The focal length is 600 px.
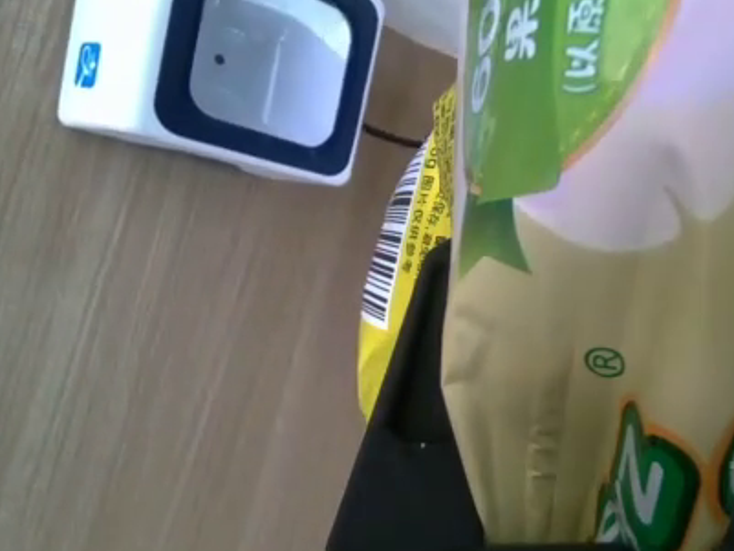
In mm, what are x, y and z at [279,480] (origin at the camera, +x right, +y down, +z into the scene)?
(-55, 130, 385)

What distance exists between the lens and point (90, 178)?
0.933 ft

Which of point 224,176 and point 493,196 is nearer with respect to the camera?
point 493,196

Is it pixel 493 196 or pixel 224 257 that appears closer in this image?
pixel 493 196

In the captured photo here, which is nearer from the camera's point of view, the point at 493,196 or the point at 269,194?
the point at 493,196

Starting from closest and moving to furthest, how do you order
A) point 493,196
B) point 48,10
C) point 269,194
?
point 493,196 → point 48,10 → point 269,194

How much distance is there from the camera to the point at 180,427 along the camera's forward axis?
0.34 meters

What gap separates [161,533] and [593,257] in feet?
1.14

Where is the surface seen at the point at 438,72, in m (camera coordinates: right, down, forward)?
(0.047, -0.132, 0.388)

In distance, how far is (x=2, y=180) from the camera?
0.27 m

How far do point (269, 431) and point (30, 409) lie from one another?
12.9 centimetres

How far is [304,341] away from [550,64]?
32.7 centimetres

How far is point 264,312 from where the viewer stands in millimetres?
353

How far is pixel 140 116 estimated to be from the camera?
0.771ft

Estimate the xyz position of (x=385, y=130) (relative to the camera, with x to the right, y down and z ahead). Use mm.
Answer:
(12, -89, 373)

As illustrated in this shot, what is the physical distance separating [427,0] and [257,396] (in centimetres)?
23.7

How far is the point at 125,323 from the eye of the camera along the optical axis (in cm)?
30.8

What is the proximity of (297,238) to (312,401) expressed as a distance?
107mm

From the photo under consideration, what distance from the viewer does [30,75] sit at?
0.26m

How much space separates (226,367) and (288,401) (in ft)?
0.17

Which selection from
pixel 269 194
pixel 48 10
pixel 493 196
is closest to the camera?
pixel 493 196

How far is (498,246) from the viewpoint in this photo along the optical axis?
6.4 centimetres

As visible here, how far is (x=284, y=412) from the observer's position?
377mm
